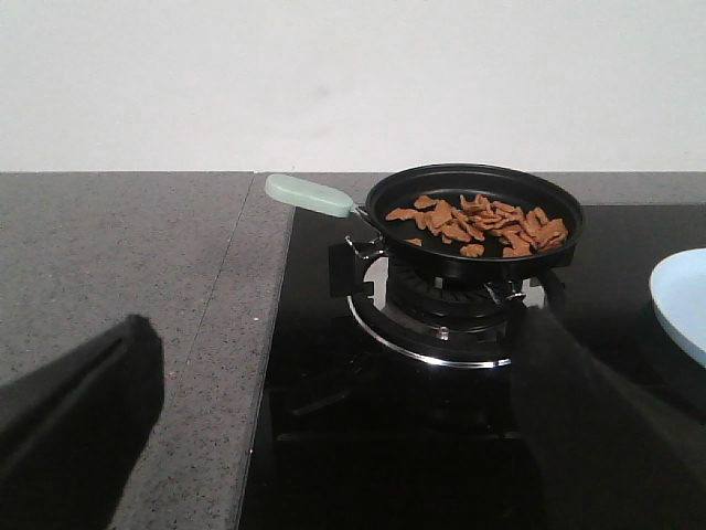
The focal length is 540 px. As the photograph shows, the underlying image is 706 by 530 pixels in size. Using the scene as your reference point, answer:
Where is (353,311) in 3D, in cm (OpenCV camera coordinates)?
(0.0, 5.8, 43.7)

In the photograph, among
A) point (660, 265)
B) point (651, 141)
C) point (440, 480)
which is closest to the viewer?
point (440, 480)

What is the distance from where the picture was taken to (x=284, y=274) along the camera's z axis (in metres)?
0.493

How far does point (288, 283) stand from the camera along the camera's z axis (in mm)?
481

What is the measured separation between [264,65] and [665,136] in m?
0.501

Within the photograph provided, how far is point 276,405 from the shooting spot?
1.184 feet

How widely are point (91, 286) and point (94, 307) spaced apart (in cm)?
3.4

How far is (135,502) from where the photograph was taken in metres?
0.307

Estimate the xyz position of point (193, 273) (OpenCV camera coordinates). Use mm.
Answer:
(-148, 30, 500)

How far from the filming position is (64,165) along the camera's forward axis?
0.691 metres

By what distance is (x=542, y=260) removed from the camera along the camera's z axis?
358mm

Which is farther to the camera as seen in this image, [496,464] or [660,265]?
[660,265]

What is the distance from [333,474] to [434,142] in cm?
46.3

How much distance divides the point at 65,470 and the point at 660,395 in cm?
38.7

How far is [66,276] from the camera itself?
0.495 meters

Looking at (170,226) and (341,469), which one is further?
(170,226)

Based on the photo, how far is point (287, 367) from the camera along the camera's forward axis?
39.2 centimetres

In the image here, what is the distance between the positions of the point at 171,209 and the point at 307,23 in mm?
256

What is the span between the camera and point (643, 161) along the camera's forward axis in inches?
27.56

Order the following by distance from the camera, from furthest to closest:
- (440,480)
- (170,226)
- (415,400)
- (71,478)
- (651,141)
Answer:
(651,141) > (170,226) > (415,400) > (440,480) > (71,478)

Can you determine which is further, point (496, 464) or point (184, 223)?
point (184, 223)

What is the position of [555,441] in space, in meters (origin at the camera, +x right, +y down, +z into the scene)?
(0.034, 0.034, 0.091)

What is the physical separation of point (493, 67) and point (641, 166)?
24.4cm
